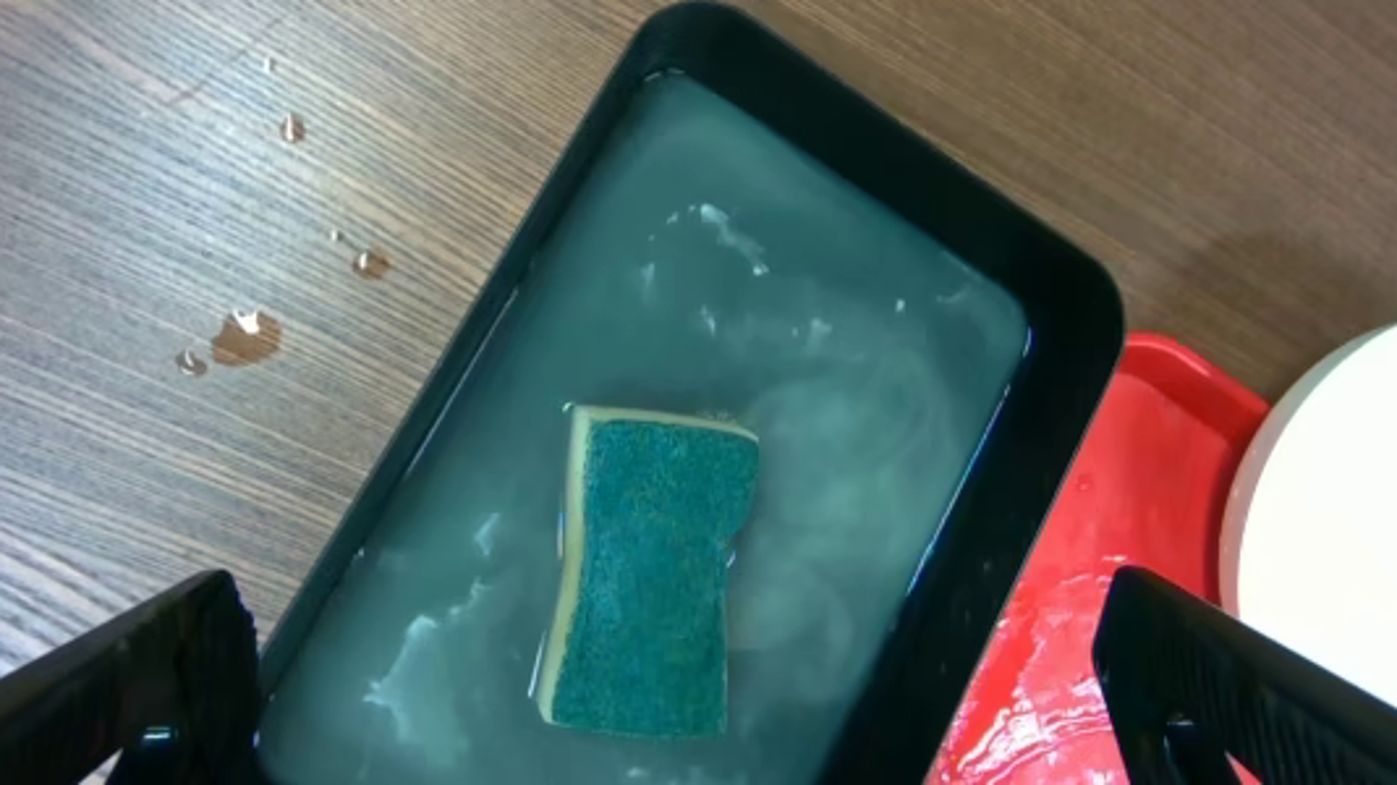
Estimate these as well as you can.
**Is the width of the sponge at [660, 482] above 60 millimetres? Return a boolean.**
False

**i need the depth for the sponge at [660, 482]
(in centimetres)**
Around 24.9 centimetres

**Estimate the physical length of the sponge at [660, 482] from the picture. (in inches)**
Around 3.6 inches

